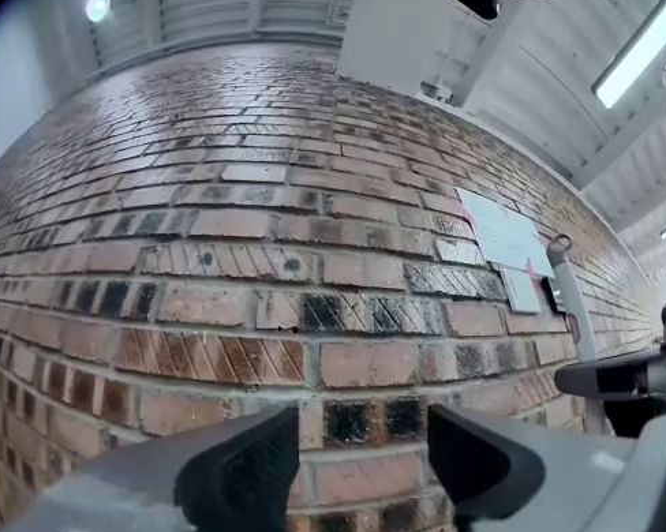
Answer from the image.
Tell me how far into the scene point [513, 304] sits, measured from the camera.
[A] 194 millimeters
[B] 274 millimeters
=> B
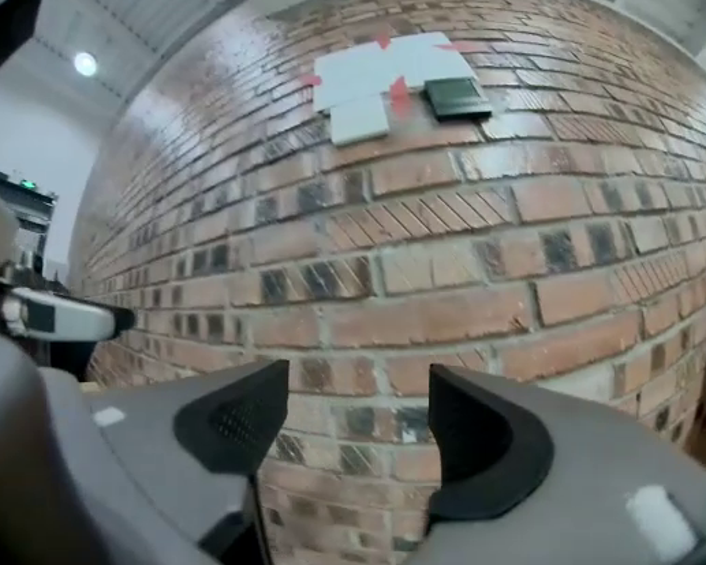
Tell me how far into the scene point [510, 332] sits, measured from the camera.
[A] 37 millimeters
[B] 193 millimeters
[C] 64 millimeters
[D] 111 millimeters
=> B
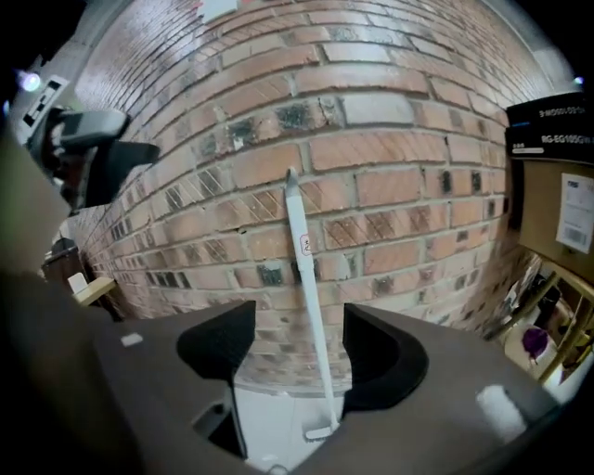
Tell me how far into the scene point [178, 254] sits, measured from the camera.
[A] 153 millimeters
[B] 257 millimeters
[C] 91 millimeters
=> B
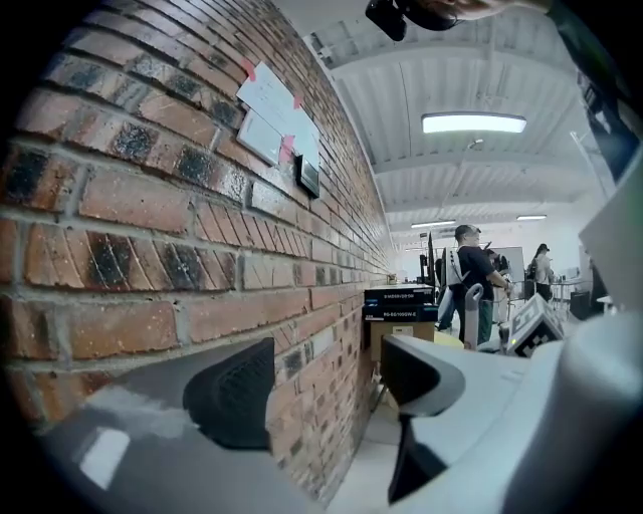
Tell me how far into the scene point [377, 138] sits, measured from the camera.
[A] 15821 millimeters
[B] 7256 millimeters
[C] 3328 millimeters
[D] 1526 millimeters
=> D
